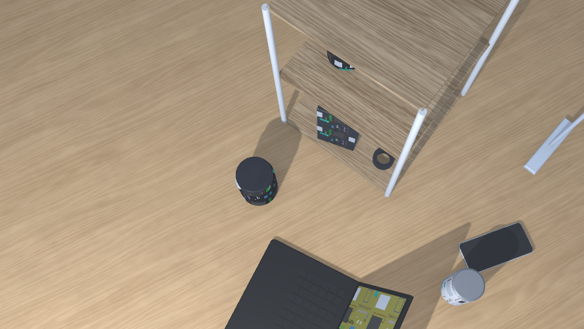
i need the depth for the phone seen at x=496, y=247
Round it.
127 centimetres
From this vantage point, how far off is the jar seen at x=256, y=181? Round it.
123 centimetres
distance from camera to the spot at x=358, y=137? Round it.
137 centimetres
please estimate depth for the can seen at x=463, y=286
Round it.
114 centimetres
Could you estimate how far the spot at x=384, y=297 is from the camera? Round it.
114 centimetres
